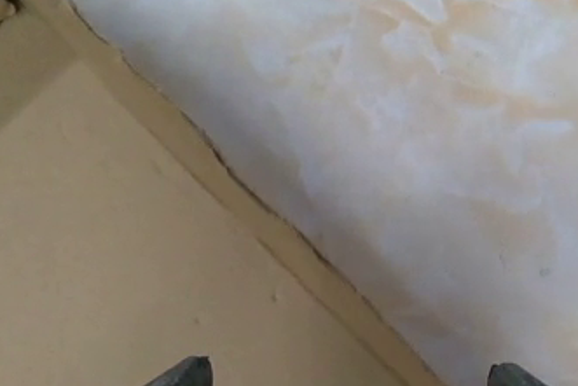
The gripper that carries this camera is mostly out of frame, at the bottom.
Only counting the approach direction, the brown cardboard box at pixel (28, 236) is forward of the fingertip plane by 8.1 centimeters.
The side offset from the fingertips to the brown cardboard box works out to 10.8 centimeters left.
